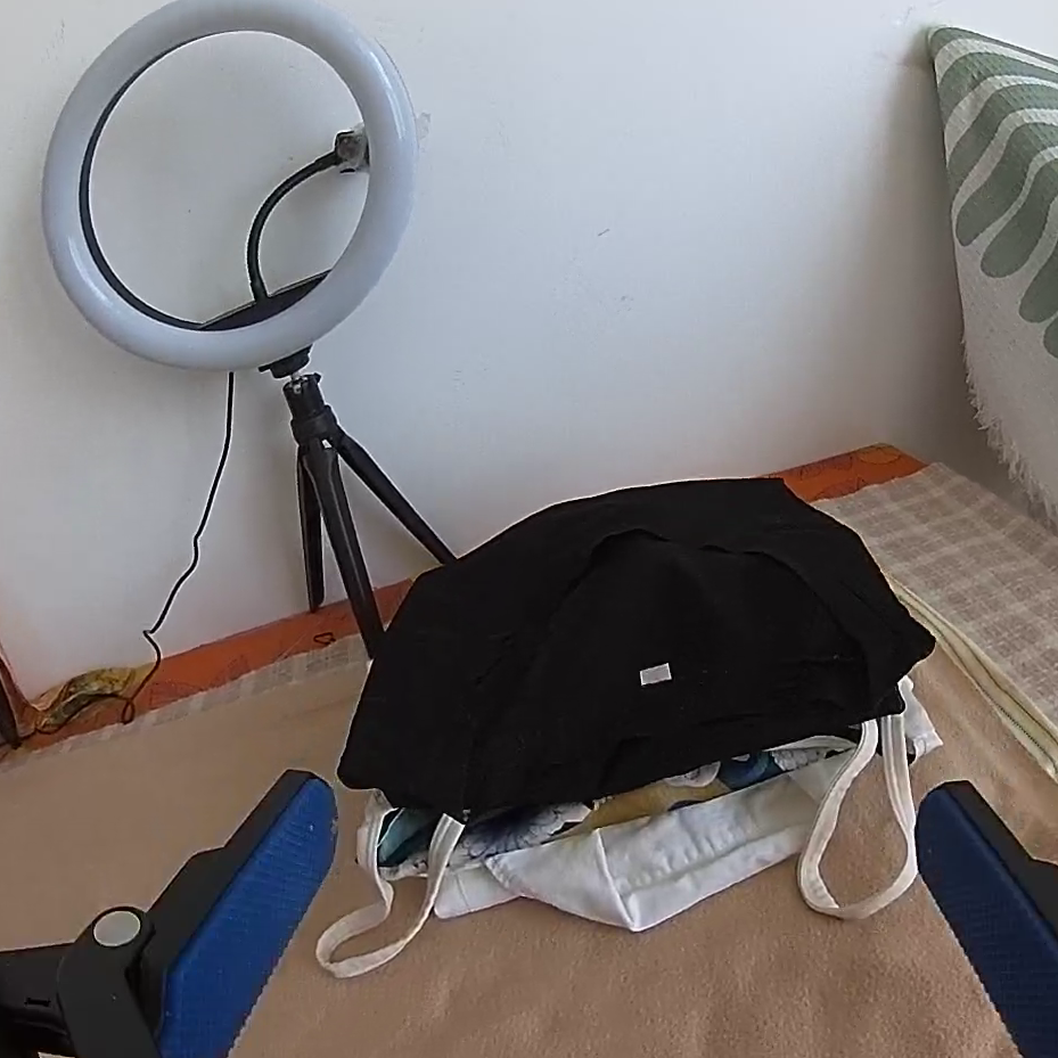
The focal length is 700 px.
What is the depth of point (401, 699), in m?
0.303
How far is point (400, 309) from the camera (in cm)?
45.4
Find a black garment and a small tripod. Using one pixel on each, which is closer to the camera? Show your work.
Black garment: at (618, 641), depth ≈ 31.4 cm
Small tripod: at (321, 441), depth ≈ 43.1 cm
Depths: 31.4 < 43.1
Answer: black garment
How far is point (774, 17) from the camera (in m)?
0.395
